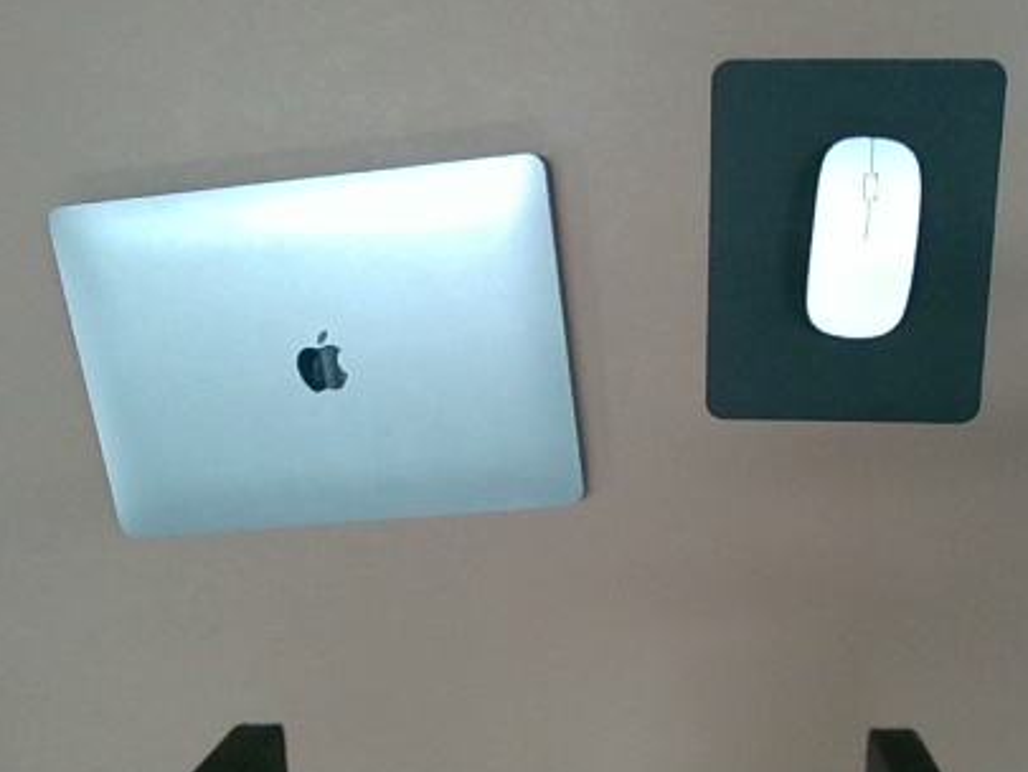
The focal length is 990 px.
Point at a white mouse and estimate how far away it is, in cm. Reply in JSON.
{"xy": [869, 191], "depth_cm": 54.4}
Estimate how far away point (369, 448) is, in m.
0.61
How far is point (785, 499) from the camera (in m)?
0.61
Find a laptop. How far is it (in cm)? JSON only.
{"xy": [328, 346], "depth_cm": 59.8}
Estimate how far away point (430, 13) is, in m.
0.56
